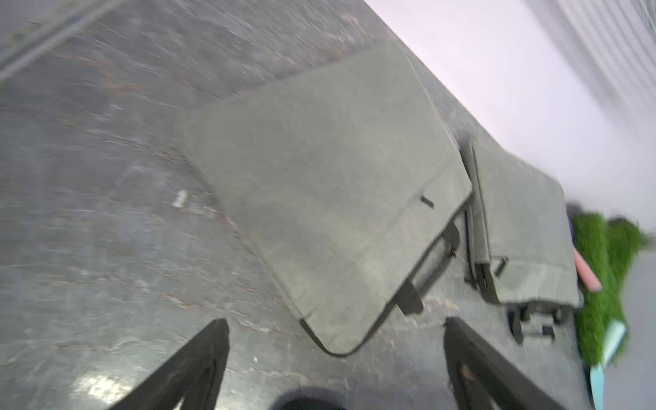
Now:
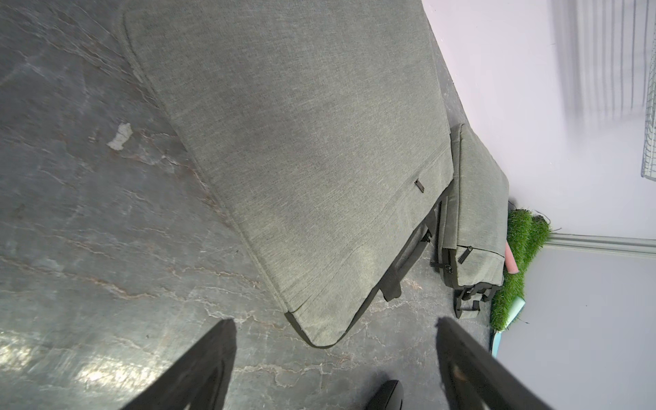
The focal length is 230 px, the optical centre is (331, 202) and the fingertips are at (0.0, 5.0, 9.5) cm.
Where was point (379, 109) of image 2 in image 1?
[368, 144]
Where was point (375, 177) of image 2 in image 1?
[372, 199]
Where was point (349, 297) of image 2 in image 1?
[361, 309]
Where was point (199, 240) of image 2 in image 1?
[231, 264]
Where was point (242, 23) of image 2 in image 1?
[248, 111]
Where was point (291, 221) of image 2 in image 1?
[295, 242]
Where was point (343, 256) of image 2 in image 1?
[347, 269]
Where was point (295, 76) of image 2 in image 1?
[289, 135]
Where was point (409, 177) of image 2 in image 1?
[412, 195]
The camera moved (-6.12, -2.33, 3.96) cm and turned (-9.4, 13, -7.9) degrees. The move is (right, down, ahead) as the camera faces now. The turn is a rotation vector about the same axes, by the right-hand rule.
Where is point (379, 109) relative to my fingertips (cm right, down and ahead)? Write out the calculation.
Same point in image 1: (368, 144)
Lens distortion: small
Without the rotation = (368, 144) rotated by (9.4, -13, 7.9) degrees = (327, 105)
Shift in x = 327 − 379 = -52 px
Pixels from centre = 327 − 331 = -4 px
Depth = (focal length × move right − pixels from centre × move ahead) / shift = (230 × (-6.12) − (-4) × 3.96) / (-52) = (-1407.6 − (-15.84)) / (-52) = -1391.76 / (-52) = 26.8 cm
Right of the camera ≈ 5.6 cm
Down from the camera ≈ -10.0 cm
From the fingertips = (right, down, depth) − fingertips = (5.6, -10.0, 26.8) − (0.0, 5.0, 9.5) = (5.6, -15.0, 17.3) cm
Between the fingers? no
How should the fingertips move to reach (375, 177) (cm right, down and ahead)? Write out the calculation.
Same point in image 1: (372, 199)
Lens distortion: small
Without the rotation = (372, 199) rotated by (9.4, -13, 7.9) degrees = (322, 163)
Shift in x = 322 − 375 = -53 px
Pixels from centre = 322 − 331 = -9 px
Depth = (focal length × move right − pixels from centre × move ahead) / shift = (230 × (-6.12) − (-9) × 3.96) / (-53) = (-1407.6 − (-35.64)) / (-53) = -1371.96 / (-53) = 25.9 cm
Right of the camera ≈ 5.0 cm
Down from the camera ≈ -2.6 cm
From the fingertips = (right, down, depth) − fingertips = (5.0, -2.6, 25.9) − (0.0, 5.0, 9.5) = (5.0, -7.6, 16.4) cm
Between the fingers? no
